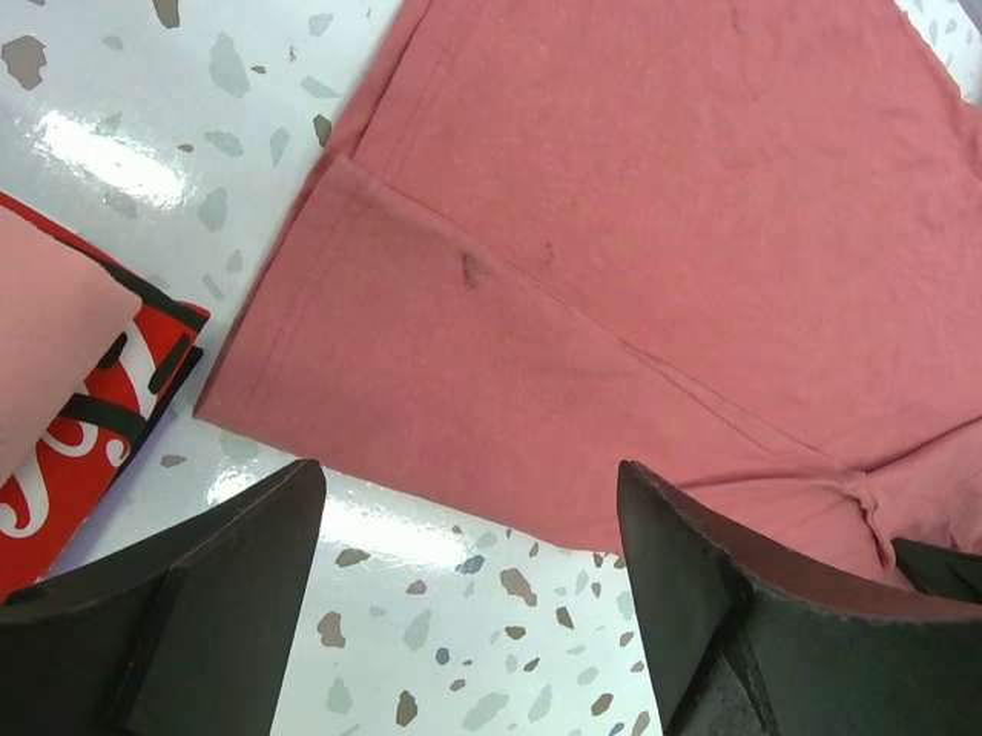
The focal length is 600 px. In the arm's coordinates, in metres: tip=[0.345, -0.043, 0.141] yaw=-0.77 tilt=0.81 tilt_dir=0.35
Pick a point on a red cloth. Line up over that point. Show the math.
Red cloth: pixel (731, 190)
Going straight down, the gripper lands at: (357, 394)
Offset right in the image ≈ 0.216 m
Offset up in the image ≈ 0.103 m
Image right, in the arm's axes = (cos(yaw), sin(yaw)) = (cos(-0.77), sin(-0.77)) = (0.718, -0.696)
Image up, in the arm's axes = (-sin(yaw), cos(yaw)) = (0.696, 0.718)
Move = offset right × image right + offset up × image up = 0.216 × (0.718, -0.696) + 0.103 × (0.696, 0.718) = (0.227, -0.076) m
Target = tip + move = (0.345, -0.043) + (0.227, -0.076) = (0.572, -0.119) m
Distance to move = √(0.227² + (-0.076)²) = 0.239 m
Lined up before moving (within 0.02 m)? 0.239 ≥ 0.02, so no
